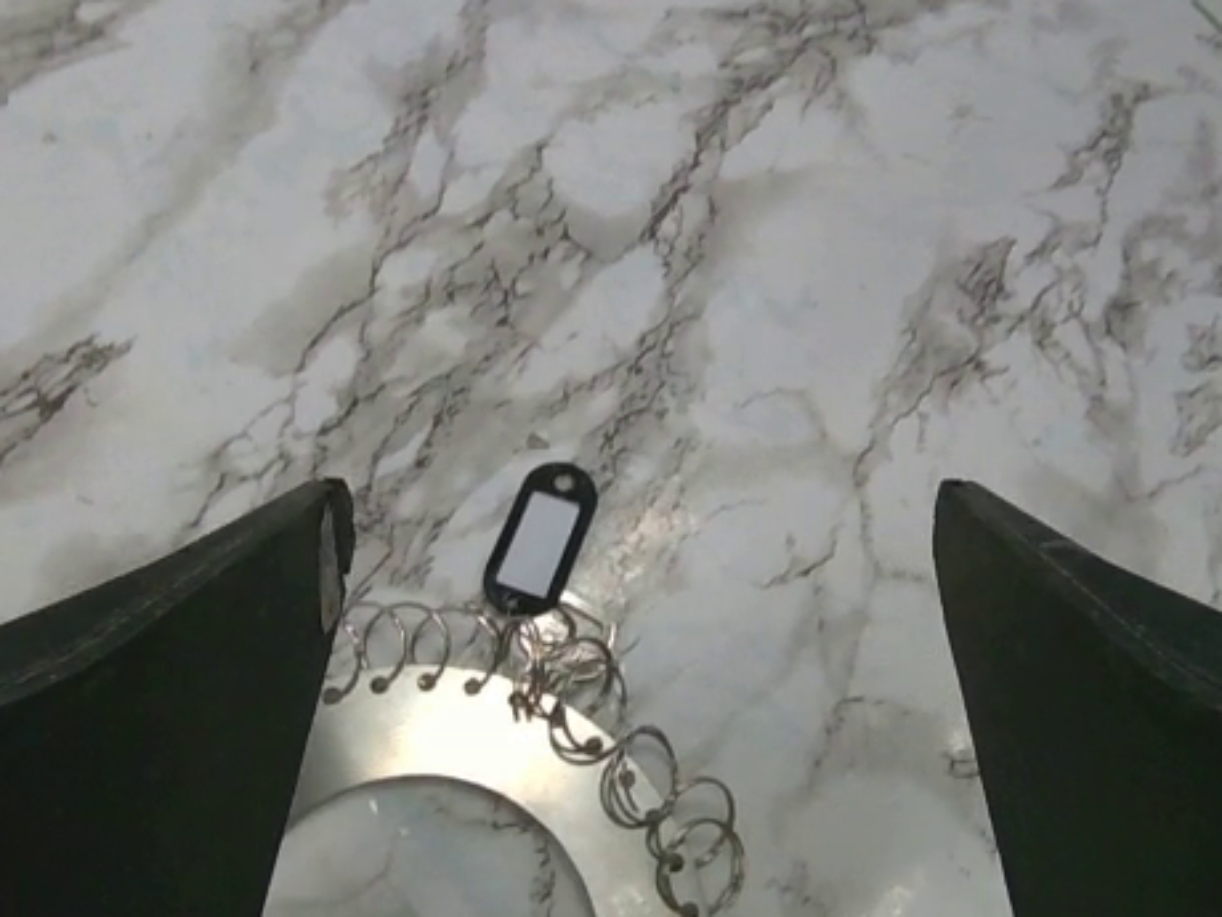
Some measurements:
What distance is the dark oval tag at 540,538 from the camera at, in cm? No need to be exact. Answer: From where the picture was taken, the dark oval tag at 540,538 is about 29cm away.
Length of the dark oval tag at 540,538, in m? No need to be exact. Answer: In real life, the dark oval tag at 540,538 is about 0.05m long.
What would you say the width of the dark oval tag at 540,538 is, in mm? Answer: Measured across, the dark oval tag at 540,538 comes to 21mm.
